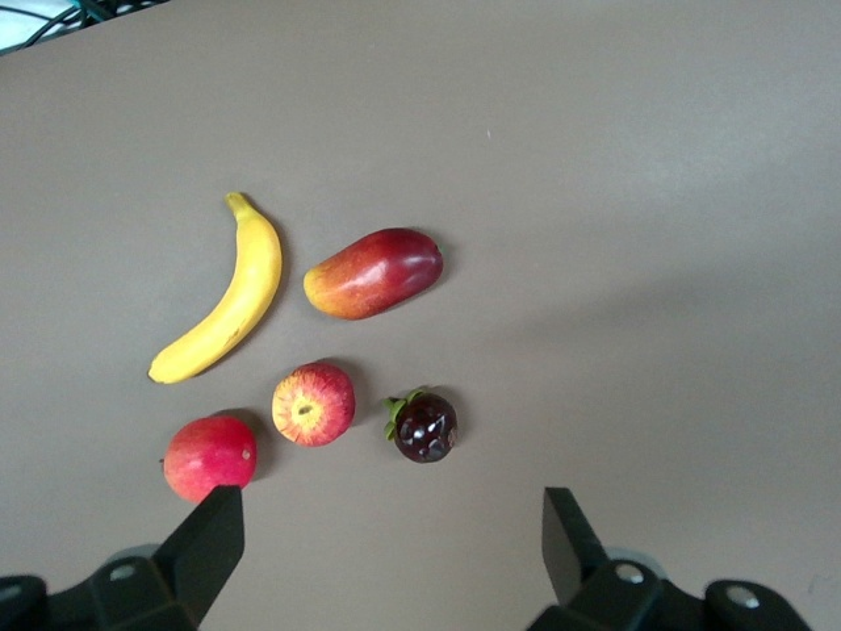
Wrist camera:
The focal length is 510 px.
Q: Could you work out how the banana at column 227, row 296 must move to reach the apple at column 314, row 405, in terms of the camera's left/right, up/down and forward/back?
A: right 83mm, down 93mm, back 25mm
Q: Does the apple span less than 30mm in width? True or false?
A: false
